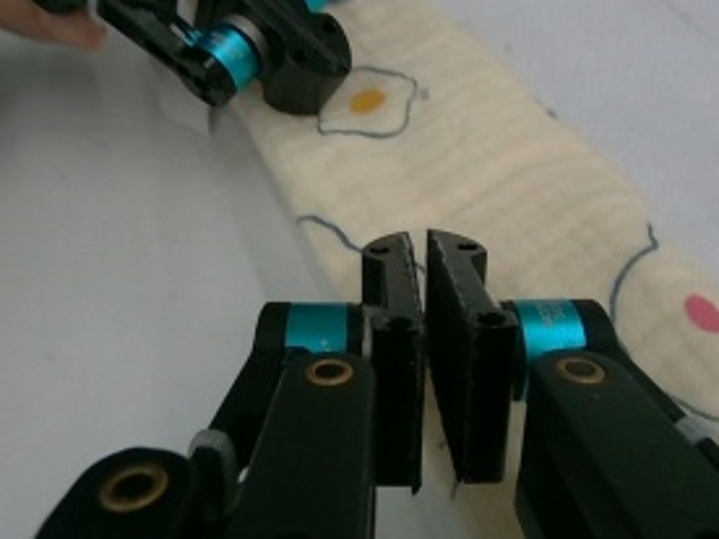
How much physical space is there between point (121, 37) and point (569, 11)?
18.4cm

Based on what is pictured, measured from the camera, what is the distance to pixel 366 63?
16.6 cm

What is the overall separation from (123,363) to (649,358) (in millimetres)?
136

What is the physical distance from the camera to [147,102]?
21.7 centimetres

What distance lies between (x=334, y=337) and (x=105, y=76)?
0.204m

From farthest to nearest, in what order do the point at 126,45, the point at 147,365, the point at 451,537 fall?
1. the point at 126,45
2. the point at 147,365
3. the point at 451,537

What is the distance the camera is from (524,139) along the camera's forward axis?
12.4cm

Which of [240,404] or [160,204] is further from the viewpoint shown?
[160,204]

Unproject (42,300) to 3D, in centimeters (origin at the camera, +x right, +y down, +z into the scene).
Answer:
(-10.3, 1.0, 18.3)

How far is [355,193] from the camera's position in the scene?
13.3 centimetres

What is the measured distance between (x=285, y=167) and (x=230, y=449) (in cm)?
9.6

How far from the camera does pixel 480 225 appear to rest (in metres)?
0.112

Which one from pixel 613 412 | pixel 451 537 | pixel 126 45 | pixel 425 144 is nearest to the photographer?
pixel 613 412

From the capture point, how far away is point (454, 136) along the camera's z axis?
0.440 ft

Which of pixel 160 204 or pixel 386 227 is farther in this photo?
pixel 160 204

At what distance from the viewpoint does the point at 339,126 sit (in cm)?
15.0

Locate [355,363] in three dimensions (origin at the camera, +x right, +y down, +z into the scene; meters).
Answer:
(0.000, 0.011, 0.069)

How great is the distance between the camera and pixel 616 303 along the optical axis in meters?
0.092

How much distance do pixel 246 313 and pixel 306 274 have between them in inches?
0.78

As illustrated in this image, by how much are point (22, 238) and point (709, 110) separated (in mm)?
222

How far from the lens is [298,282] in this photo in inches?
6.25

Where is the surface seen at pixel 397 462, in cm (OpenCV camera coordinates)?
(0.5, 2.6, 7.8)
